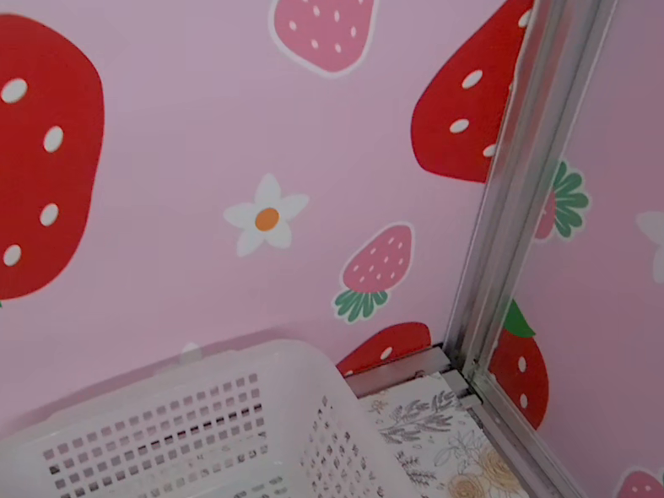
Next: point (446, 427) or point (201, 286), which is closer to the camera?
point (201, 286)
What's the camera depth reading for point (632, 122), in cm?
40.0
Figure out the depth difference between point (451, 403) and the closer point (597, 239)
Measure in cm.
8.1
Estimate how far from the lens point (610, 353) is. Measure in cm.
45.4
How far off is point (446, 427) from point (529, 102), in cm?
25.2
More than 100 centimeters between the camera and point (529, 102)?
Nope.
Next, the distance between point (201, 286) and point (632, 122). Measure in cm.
29.7
